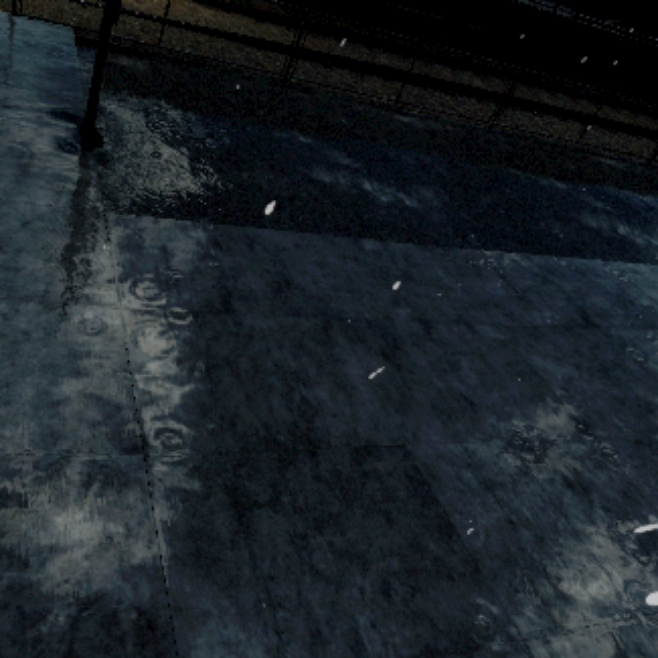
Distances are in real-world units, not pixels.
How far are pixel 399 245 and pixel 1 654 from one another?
508 cm

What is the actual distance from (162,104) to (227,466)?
5823mm

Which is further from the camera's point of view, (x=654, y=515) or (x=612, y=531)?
(x=654, y=515)

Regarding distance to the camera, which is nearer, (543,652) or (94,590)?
(94,590)

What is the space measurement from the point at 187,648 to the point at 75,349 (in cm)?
188

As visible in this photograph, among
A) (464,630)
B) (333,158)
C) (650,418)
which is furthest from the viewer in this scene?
(333,158)

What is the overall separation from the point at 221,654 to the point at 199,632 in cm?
13

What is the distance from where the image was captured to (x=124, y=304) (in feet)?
14.3

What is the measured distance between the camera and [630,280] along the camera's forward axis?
322 inches

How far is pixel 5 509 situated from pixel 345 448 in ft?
6.62

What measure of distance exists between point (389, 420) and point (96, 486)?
205cm

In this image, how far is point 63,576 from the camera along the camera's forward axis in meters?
2.84

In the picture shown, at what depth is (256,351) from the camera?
14.9 feet

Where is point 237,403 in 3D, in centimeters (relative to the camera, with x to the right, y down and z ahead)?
(-60, 46, 407)

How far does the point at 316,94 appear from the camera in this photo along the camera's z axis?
33.7ft

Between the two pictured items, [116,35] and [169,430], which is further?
[116,35]

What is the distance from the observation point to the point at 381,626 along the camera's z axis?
10.9 feet

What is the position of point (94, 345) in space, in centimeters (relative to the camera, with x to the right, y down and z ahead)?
(-151, 10, 396)

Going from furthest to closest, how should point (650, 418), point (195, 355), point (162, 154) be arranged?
point (162, 154) > point (650, 418) > point (195, 355)

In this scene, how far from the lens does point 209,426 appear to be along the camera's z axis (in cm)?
384

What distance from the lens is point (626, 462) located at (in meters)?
5.22

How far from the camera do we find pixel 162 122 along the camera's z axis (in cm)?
756

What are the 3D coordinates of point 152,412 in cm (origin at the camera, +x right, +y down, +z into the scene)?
(-105, 48, 374)
